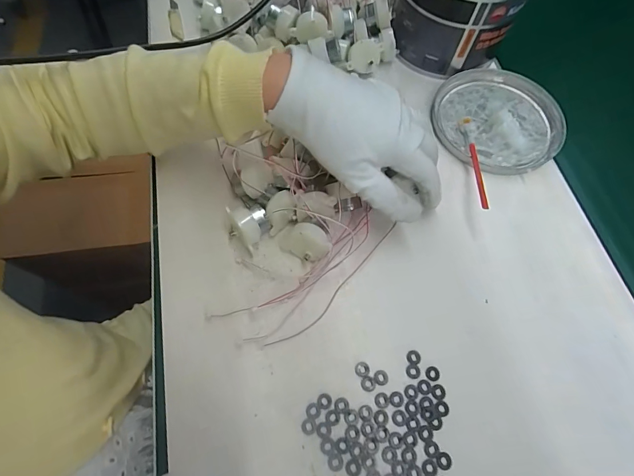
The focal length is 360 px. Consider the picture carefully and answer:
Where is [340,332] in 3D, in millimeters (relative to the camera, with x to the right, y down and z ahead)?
(19, 74, 283)

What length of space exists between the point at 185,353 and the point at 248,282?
7.0 cm

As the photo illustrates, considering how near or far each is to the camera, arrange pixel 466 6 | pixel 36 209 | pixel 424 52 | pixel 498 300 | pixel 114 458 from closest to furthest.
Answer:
pixel 114 458 → pixel 498 300 → pixel 466 6 → pixel 424 52 → pixel 36 209

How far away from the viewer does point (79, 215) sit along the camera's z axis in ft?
1.863

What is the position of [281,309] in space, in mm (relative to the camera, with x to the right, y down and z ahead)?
(-29, 57, 287)

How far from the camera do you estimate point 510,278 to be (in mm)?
303

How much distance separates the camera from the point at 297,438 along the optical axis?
0.249 metres

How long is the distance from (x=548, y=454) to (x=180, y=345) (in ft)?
0.896

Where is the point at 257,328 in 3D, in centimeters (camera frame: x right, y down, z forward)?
(-4.6, 7.0, 27.8)

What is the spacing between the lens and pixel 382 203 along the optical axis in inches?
10.75

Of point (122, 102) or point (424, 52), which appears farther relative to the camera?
point (424, 52)

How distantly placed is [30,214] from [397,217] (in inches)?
22.70

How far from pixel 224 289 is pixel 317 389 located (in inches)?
4.17

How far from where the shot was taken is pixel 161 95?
25.3 cm

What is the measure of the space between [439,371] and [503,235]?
135 millimetres

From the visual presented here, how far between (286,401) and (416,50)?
1.230ft

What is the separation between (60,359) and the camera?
8.97 inches

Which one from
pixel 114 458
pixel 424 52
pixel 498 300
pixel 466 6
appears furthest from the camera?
pixel 424 52

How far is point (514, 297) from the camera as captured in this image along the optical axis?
0.975 feet

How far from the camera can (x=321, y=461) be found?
0.804 feet

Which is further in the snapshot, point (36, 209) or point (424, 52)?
point (36, 209)

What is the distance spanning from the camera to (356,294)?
11.62 inches

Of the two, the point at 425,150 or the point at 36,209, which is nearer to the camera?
the point at 425,150
